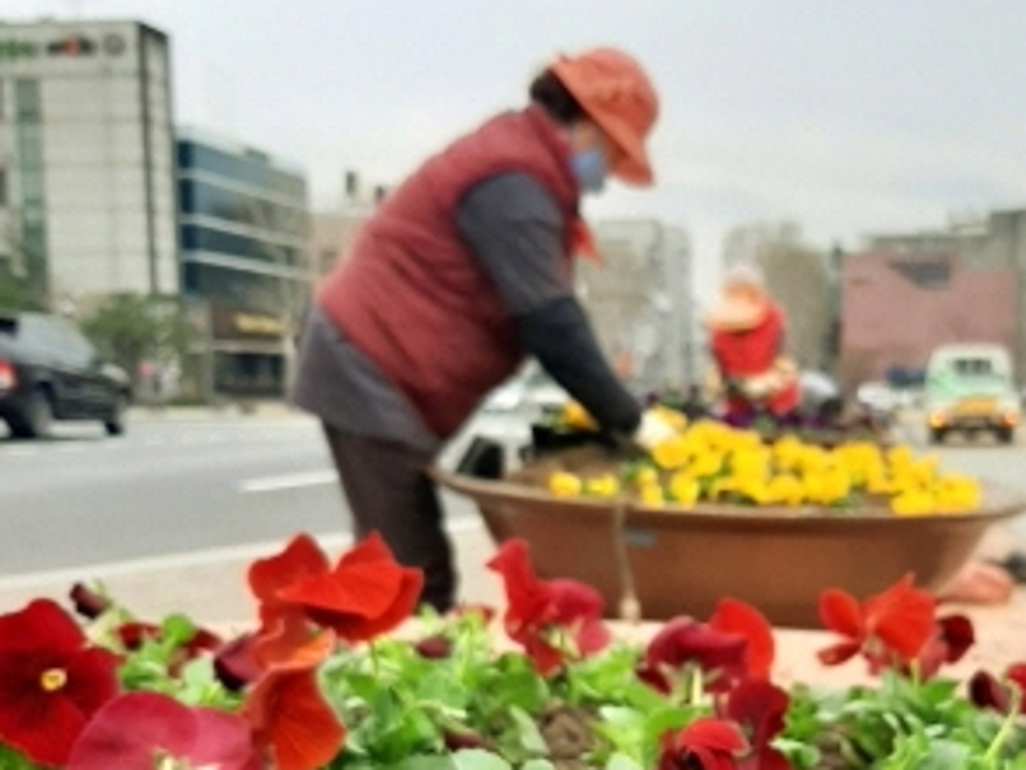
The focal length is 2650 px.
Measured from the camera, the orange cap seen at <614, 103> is 4.95 m away.
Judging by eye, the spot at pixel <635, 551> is 4.95 m from the camera.
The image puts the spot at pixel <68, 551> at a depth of 3.96 m.
